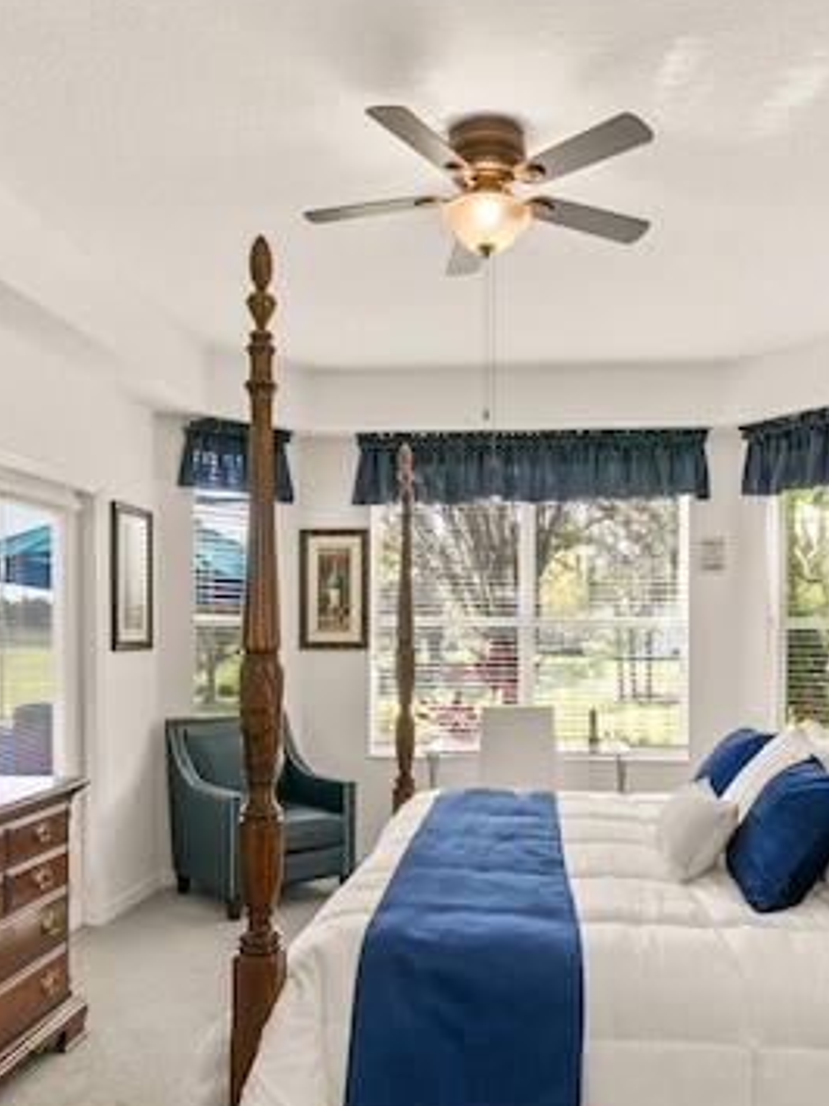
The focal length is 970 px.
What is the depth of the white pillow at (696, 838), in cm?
245.3
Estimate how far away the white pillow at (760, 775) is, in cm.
281.4
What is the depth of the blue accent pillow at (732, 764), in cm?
327.7
